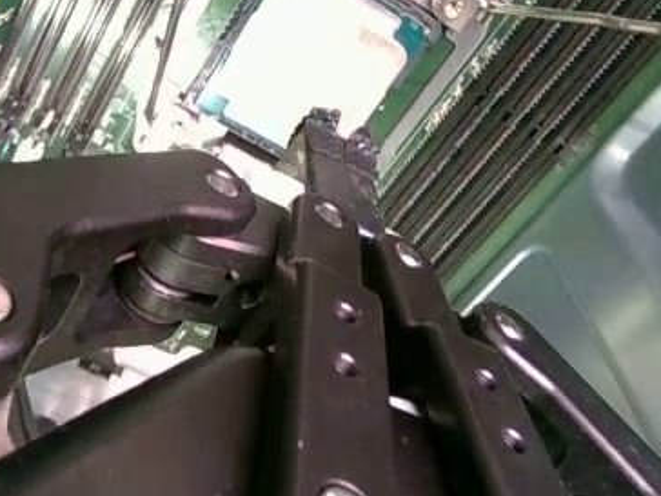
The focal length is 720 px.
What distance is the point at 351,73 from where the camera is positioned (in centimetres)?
20.0

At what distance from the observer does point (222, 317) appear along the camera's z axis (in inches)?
4.49

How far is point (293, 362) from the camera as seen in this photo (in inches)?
3.13

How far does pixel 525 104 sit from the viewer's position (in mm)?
215

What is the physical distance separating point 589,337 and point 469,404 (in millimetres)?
123

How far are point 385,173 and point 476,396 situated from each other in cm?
14.1

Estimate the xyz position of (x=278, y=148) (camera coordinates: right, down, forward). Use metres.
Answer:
(-0.016, -0.030, 0.214)

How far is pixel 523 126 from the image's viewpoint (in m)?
0.219

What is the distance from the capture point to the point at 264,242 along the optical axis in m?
0.115

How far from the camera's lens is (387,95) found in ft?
0.695

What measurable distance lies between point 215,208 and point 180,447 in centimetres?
4.4

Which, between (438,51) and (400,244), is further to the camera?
(438,51)

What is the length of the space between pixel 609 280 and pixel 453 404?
0.129m

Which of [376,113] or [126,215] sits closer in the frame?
[126,215]

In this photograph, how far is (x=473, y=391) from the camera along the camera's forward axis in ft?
0.303

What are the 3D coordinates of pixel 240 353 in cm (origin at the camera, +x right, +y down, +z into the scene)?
(-1.1, 1.3, 8.7)

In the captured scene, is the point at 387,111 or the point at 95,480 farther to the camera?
the point at 387,111

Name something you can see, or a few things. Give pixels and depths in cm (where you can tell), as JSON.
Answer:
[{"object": "thin metal lever rod", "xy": [594, 19]}, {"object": "cpu", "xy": [304, 48], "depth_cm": 19.4}]
